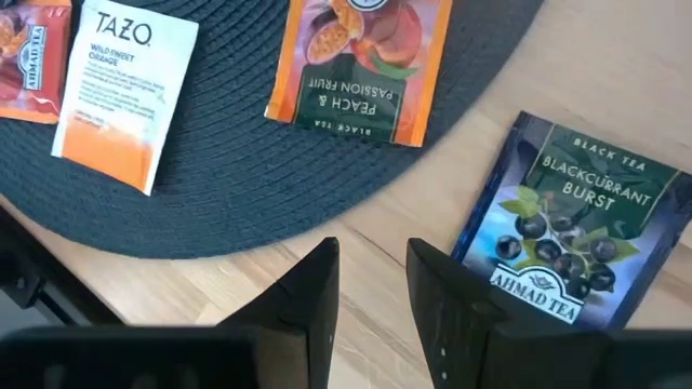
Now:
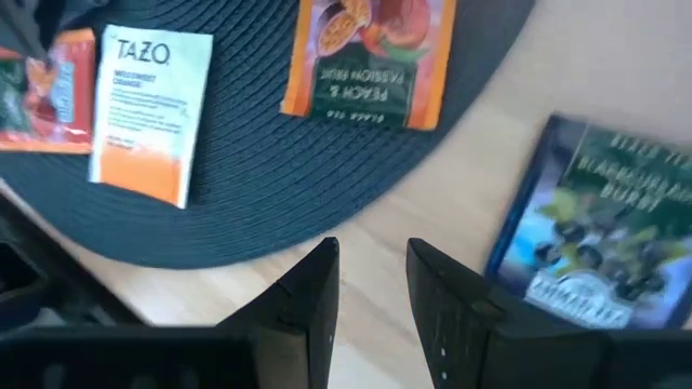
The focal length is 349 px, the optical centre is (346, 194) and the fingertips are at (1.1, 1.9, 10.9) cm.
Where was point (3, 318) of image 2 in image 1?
out of view
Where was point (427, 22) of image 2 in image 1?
[418, 42]
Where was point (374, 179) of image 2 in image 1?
[347, 191]
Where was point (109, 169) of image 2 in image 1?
[74, 145]
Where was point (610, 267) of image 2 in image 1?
[565, 262]
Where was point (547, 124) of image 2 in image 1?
[516, 120]
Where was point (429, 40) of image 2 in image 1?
[419, 59]
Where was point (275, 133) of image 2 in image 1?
[253, 132]
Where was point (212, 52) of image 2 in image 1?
[196, 41]
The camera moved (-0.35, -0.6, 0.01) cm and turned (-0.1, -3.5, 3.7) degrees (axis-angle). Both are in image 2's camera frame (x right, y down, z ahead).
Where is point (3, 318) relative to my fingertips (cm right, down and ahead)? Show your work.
Match in image 1: out of view, so can't triangulate
Depth ≈ 18.1 cm
Right of the camera = (x - centre x) × depth / focal length = (3 - 346) × 18.1 / 349 = -17.8 cm
Down from the camera = (y - centre y) × depth / focal length = (318 - 194) × 18.1 / 349 = 6.4 cm
From the fingertips = (right, down, depth) - fingertips = (-17.8, 6.4, 18.1) - (1.1, 1.9, 10.9) = (-18.9, 4.5, 7.2) cm
Is that point where the fingertips would close? no
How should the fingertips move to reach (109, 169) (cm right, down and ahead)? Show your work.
Match in image 1: (74, 145)
Lens distortion: small
Without the rotation = (74, 145) rotated by (0.1, 3.5, -3.7) degrees = (104, 163)
Disparity in y = 163 - 169 = -6 px, too small to triangulate
Depth ≈ 18.3 cm
Right of the camera = (x - centre x) × depth / focal length = (109 - 346) × 18.3 / 349 = -12.4 cm
Down from the camera = (y - centre y) × depth / focal length = (169 - 194) × 18.3 / 349 = -1.3 cm
From the fingertips = (right, down, depth) - fingertips = (-12.4, -1.3, 18.3) - (1.1, 1.9, 10.9) = (-13.5, -3.2, 7.4) cm
Is that point where the fingertips would close? no
